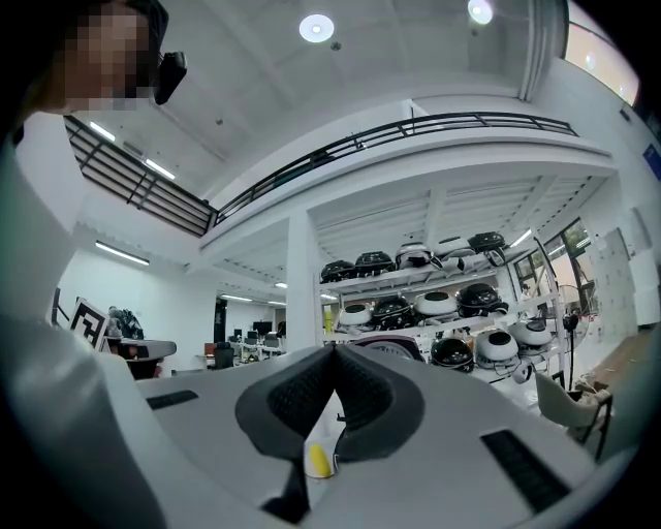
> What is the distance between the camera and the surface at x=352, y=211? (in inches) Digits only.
79.2
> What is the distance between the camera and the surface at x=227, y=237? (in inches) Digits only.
84.2
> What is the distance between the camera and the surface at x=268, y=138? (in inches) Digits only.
114.5
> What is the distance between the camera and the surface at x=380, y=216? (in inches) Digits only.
84.8
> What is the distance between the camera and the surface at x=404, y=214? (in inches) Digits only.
83.3
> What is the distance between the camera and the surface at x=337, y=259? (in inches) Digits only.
136.7
